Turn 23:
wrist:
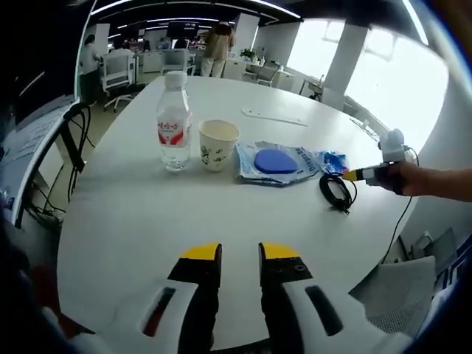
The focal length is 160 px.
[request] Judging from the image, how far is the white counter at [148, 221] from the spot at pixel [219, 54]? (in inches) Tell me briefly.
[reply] Estimated: 108.8 inches.
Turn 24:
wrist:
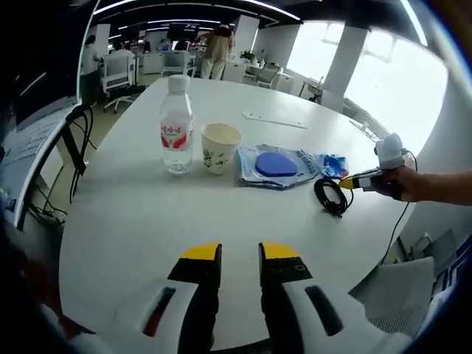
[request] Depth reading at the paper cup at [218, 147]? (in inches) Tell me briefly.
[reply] 9.8 inches, roughly.
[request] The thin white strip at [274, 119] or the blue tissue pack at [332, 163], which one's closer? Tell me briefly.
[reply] That's the blue tissue pack.
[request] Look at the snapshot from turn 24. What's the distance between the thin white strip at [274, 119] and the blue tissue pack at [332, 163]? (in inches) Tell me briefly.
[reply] I'd say 11.5 inches.
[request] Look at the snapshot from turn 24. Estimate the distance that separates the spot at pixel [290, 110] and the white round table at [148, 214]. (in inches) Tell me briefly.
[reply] roughly 30.8 inches
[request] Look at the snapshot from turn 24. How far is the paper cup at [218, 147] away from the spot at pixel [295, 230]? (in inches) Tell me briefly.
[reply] About 7.7 inches, straight-line.
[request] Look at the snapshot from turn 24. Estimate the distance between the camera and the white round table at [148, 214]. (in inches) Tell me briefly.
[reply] Its depth is about 8.2 inches.
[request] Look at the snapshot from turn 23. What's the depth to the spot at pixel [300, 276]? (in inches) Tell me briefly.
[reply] Approximately 2.8 inches.
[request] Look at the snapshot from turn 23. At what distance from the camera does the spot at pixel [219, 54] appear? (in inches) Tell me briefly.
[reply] It's roughly 78.7 inches from the lens.
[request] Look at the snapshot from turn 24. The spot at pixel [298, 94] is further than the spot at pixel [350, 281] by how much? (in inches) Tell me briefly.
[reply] 114.3 inches behind.
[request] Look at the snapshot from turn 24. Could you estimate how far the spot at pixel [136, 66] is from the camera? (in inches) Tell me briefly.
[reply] Maybe 87.1 inches.
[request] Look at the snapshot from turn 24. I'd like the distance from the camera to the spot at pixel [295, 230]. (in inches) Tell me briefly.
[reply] The depth is 9.9 inches.
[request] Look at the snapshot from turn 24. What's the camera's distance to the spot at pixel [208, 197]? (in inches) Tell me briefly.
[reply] Roughly 10.3 inches from the viewpoint.
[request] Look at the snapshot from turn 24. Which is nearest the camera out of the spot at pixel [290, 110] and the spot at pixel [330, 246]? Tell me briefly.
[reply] That would be the spot at pixel [330, 246].
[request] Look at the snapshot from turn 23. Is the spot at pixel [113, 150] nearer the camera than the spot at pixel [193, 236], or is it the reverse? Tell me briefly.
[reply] The spot at pixel [193, 236].
